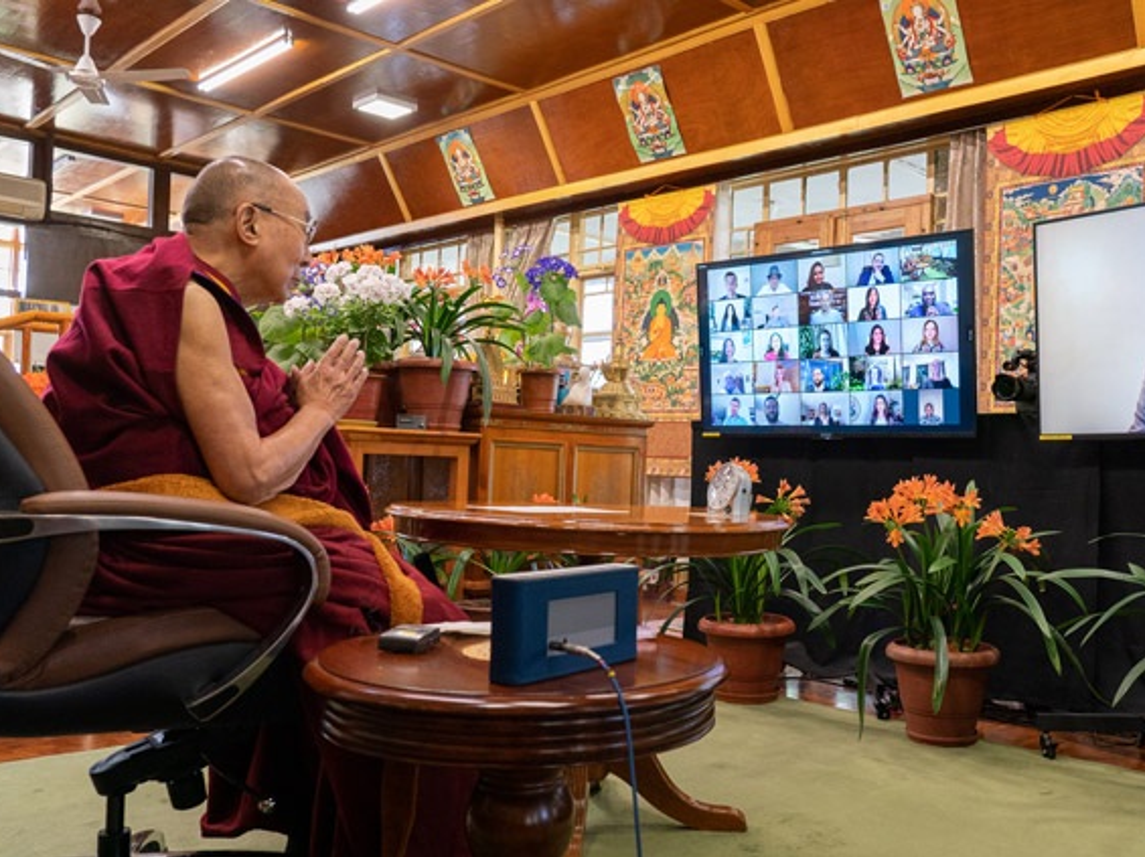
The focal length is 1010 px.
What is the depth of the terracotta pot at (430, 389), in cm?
318.0
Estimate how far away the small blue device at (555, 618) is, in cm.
107.3
